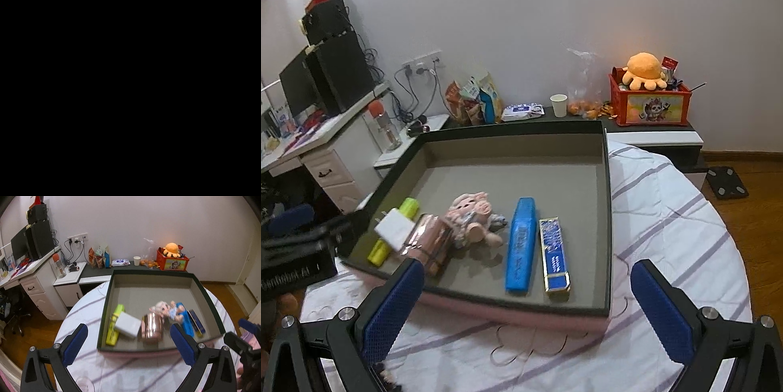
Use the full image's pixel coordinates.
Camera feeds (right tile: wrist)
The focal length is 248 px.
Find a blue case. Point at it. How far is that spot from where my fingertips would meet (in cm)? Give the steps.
Where the fingertips would meet: at (527, 259), depth: about 12.9 cm
Blue case: at (521, 250), depth: about 23.0 cm
Forward = object depth - fingertip depth = 23.0 - 12.9 = 10.1 cm
Right of the fingertips: about -0.6 cm
Down from the fingertips: about 1.9 cm
Straight-line distance = sqrt(forward^2 + right^2 + down^2) = sqrt(10.1^2 + (-0.6)^2 + 1.9^2) = 10.3 cm
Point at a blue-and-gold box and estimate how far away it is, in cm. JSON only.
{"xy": [555, 255], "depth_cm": 21.8}
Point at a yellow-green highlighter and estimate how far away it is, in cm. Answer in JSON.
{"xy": [380, 252], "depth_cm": 26.1}
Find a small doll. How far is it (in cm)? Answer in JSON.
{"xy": [471, 217], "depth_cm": 22.9}
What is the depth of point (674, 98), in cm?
81.0
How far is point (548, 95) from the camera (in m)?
1.12
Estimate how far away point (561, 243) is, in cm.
22.6
